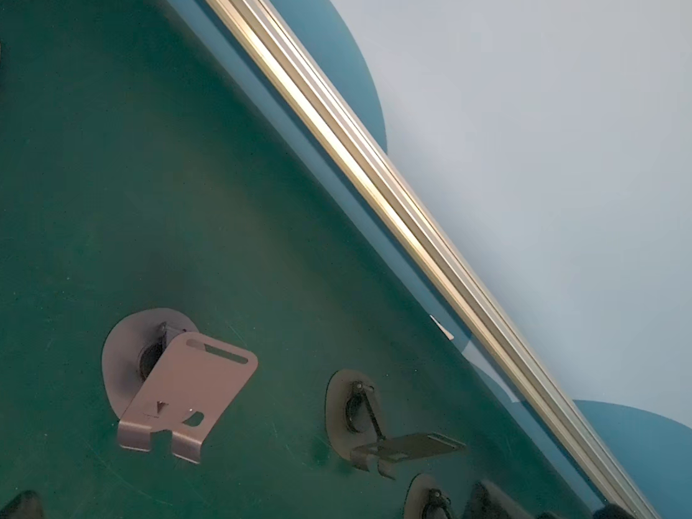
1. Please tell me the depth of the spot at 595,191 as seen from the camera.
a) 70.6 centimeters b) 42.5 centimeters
b) 42.5 centimeters
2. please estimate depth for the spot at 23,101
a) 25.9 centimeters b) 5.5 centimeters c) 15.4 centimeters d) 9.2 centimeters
a) 25.9 centimeters
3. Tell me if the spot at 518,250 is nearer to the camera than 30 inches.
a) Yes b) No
a) Yes
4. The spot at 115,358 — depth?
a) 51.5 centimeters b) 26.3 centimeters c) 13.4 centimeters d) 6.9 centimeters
b) 26.3 centimeters
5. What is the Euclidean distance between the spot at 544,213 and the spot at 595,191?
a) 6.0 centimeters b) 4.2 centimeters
b) 4.2 centimeters
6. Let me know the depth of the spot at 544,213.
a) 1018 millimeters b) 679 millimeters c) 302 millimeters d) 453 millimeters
d) 453 millimeters
